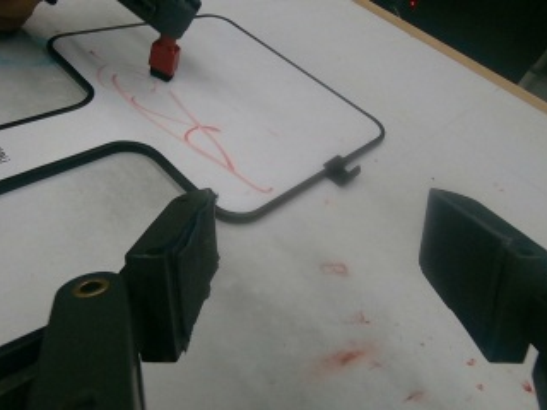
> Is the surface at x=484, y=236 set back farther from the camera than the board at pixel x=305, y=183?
No.
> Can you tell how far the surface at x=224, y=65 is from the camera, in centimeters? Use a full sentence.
The surface at x=224, y=65 lies at roughly 29.0 centimeters from the camera.
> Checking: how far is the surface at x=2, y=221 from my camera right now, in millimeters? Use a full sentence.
The range from the camera to the surface at x=2, y=221 is 165 millimeters.
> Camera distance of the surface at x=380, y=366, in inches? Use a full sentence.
From the lens, the surface at x=380, y=366 is about 6.2 inches away.
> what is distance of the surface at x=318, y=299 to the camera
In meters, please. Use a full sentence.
The range from the camera to the surface at x=318, y=299 is 0.172 meters.
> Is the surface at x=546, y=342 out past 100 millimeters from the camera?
No.
